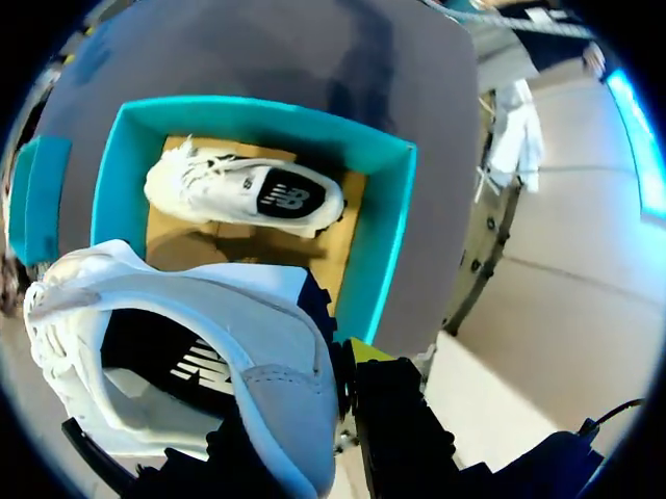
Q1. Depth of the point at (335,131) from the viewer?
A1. 20.4 cm.

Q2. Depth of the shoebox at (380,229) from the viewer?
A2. 25.3 cm.

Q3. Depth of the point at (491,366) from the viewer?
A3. 82.4 cm.

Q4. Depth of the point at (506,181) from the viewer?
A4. 113.0 cm.

